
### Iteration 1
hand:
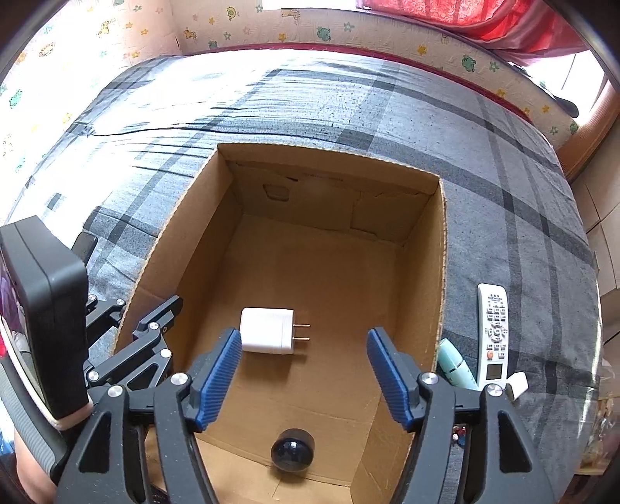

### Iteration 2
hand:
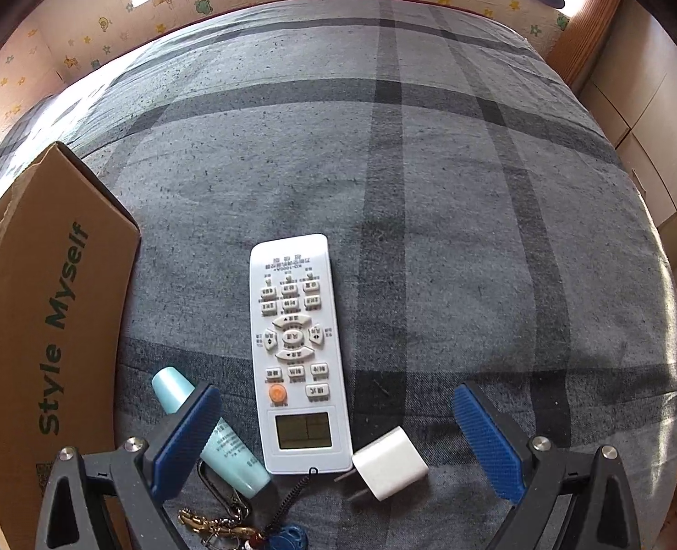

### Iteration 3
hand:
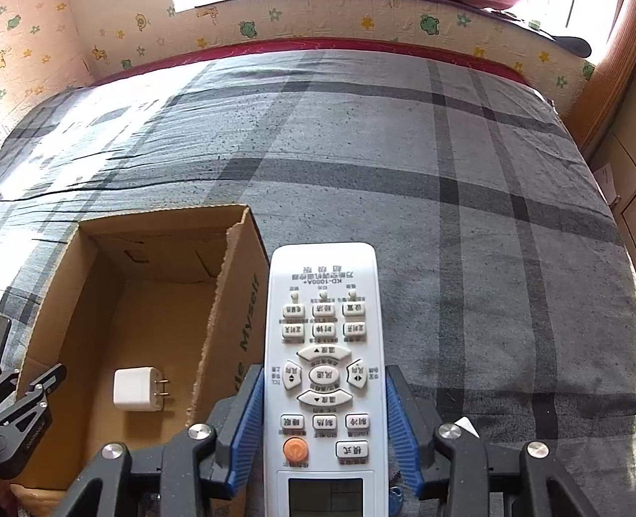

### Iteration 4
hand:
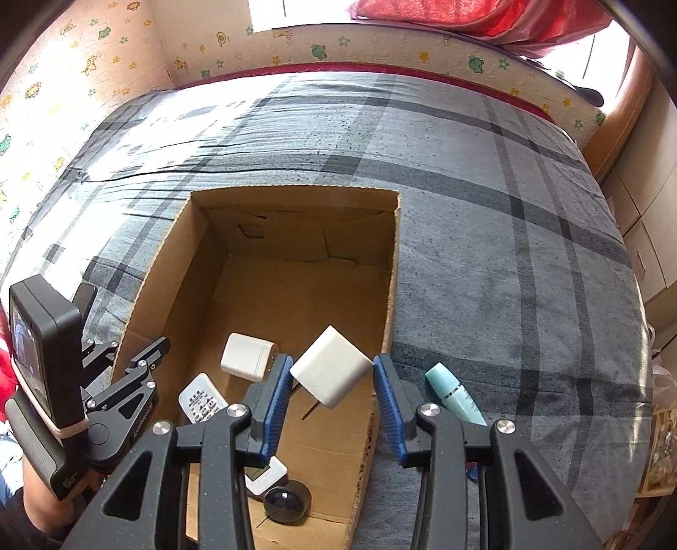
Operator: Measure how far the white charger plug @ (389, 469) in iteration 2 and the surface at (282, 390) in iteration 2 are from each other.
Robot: 0.066m
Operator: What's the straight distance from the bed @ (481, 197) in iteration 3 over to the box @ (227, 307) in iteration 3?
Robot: 0.373m
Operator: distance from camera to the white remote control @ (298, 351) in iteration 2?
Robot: 0.138m
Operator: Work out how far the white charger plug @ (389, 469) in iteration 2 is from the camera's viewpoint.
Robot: 0.105m
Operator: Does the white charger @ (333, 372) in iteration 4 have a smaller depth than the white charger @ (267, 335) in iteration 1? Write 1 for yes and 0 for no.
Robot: 1
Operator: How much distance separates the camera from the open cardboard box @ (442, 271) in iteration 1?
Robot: 0.140m
